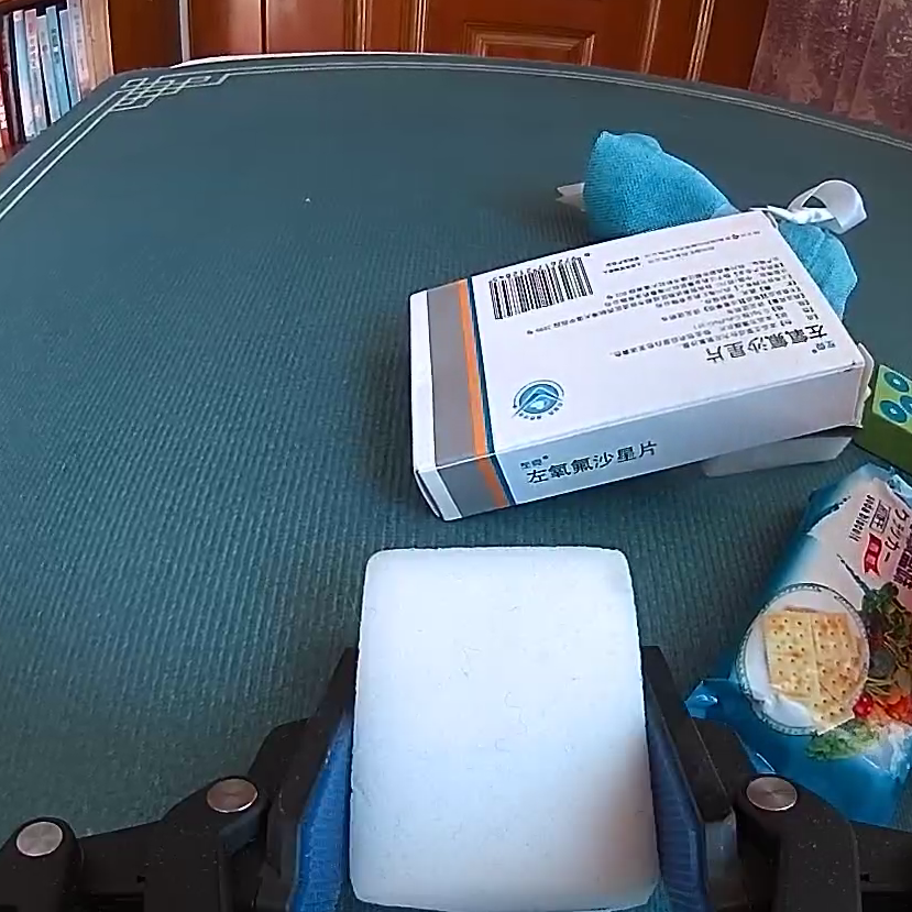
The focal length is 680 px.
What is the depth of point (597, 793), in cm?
9.1
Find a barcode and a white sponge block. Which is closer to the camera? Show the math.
Barcode: at (555, 283), depth ≈ 16.6 cm
White sponge block: at (500, 760), depth ≈ 9.3 cm
Comparison: 9.3 < 16.6
Answer: white sponge block
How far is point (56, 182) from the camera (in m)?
0.264
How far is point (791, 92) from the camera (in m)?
0.643
